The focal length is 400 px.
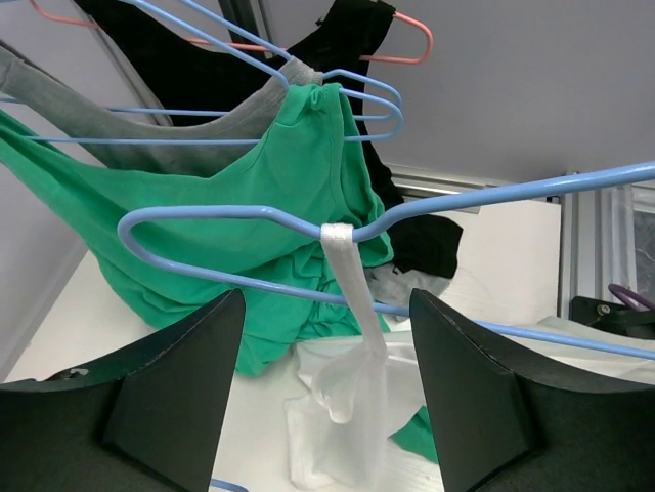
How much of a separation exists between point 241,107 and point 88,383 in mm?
269

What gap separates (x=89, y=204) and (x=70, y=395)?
38.1cm

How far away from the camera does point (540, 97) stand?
0.492 metres

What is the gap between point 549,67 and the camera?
1.499ft

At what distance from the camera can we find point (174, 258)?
1.474 feet

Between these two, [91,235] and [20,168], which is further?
[91,235]

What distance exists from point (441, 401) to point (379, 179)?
461 millimetres

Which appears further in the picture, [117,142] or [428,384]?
[117,142]

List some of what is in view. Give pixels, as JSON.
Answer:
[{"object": "pink hanger", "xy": [409, 39]}, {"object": "blue hanger", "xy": [226, 214]}]

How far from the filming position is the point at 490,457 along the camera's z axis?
0.078 metres

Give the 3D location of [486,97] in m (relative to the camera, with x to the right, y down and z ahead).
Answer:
(0.199, -0.196, 0.507)

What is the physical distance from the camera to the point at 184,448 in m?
0.093

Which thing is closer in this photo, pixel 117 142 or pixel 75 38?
pixel 117 142

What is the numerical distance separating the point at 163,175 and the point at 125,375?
317mm

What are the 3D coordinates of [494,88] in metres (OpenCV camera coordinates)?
(0.204, -0.203, 0.494)

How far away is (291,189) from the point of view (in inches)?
12.82

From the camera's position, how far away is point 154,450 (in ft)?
0.254

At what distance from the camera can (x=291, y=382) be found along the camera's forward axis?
51.1 centimetres
